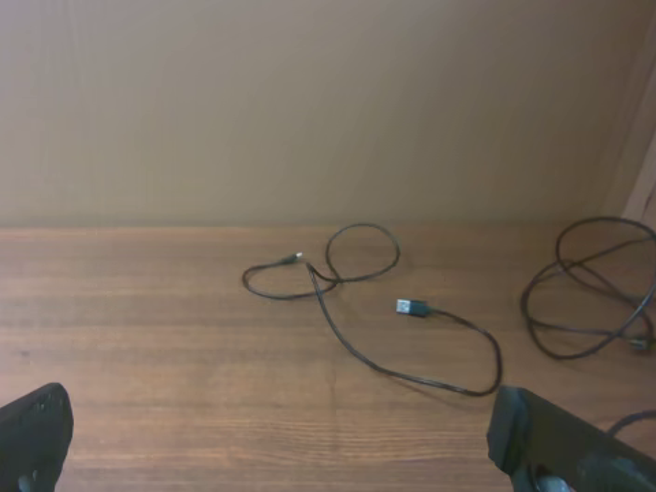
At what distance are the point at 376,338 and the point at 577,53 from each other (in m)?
0.454

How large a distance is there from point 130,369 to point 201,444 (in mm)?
102

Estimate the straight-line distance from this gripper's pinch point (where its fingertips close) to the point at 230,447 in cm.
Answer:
23.2

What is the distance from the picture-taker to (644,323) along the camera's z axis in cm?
45.5

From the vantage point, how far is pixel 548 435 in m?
0.082

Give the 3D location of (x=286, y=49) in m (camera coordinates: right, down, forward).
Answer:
(-0.052, -0.239, 0.536)

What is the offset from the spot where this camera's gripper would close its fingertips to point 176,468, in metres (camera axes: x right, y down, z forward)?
(-0.089, 0.109, 0.183)

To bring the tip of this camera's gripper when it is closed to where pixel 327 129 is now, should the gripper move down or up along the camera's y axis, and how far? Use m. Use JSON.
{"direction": "up", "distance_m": 0.189}

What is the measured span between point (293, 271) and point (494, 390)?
0.803 feet

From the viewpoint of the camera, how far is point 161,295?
0.452 metres

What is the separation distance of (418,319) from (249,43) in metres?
0.376

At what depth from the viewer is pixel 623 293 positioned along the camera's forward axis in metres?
0.506

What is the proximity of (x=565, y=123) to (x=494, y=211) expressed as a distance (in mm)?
145

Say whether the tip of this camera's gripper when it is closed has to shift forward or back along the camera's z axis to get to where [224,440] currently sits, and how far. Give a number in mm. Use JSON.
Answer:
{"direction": "forward", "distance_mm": 204}

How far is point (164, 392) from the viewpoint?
334 millimetres

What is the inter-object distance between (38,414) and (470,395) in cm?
33.2

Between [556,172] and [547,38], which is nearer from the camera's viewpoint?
[547,38]

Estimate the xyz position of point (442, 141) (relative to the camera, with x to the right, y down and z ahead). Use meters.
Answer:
(0.152, -0.141, 0.613)

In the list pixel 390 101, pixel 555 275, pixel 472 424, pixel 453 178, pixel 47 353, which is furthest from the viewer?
pixel 453 178

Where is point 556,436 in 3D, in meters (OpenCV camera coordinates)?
(0.039, 0.033, 0.079)

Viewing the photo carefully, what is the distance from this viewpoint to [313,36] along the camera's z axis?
21.00 inches

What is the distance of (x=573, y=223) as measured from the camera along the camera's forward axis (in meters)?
0.674

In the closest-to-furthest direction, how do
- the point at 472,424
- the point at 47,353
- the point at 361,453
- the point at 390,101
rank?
1. the point at 361,453
2. the point at 472,424
3. the point at 47,353
4. the point at 390,101

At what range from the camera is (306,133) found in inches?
23.05

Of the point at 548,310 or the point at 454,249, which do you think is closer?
the point at 548,310

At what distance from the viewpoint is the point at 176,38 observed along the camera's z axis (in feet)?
1.687

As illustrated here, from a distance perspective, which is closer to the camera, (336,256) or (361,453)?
(361,453)
